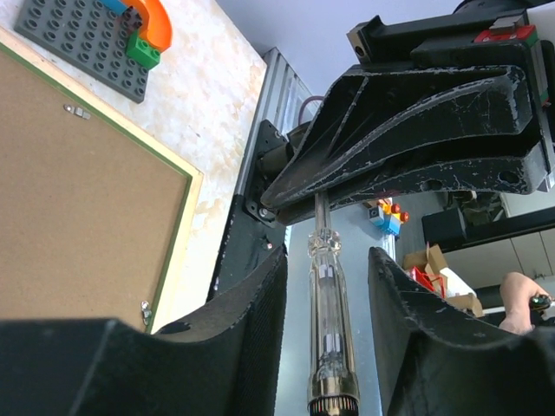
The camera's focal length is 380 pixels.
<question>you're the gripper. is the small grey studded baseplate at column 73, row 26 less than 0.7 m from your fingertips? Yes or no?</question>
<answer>yes</answer>
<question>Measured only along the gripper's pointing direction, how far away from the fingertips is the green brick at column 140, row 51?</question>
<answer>0.342 m</answer>
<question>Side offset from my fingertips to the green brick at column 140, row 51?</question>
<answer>0.223 m left</answer>
